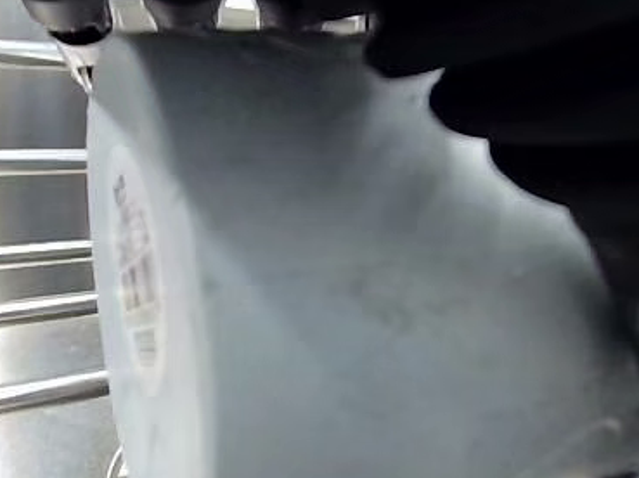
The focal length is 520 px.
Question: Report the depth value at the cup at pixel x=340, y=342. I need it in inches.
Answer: About 2.7 in

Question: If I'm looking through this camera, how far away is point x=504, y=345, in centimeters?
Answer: About 7.5 cm

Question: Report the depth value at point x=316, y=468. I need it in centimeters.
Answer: About 6.7 cm

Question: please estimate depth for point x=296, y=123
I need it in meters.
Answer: About 0.072 m

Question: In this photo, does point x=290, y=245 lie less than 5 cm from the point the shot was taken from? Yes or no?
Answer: No

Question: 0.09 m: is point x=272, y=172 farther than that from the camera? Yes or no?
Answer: No

